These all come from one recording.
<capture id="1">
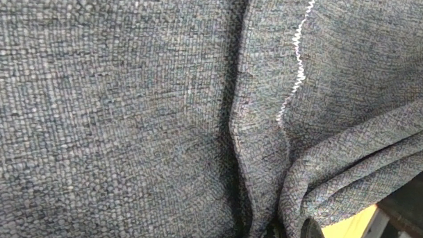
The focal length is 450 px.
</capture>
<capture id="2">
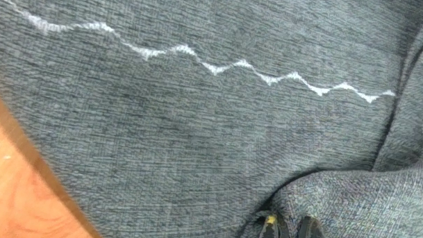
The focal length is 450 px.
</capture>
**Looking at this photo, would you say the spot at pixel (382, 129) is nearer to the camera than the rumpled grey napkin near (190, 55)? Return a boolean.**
false

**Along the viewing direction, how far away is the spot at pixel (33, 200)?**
Approximately 13.3 cm.

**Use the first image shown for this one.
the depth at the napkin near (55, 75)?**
9.4 cm.

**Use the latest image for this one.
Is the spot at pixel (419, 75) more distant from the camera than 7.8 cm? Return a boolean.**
true

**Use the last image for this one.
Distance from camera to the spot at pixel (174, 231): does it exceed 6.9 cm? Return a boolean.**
true

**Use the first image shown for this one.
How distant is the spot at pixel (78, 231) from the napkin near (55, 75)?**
Close to 3.4 cm.

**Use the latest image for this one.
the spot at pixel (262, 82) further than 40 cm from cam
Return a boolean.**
false

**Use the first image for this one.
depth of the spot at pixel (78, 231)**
Looks like 10.3 cm.

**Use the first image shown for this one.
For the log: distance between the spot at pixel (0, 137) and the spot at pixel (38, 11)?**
2.4 cm

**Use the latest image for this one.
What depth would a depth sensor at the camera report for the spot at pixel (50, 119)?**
It's about 13.2 cm away.

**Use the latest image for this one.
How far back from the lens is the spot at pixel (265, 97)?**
Close to 15.8 cm.

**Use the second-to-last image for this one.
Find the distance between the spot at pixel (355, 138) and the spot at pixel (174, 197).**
My estimate is 5.8 cm.

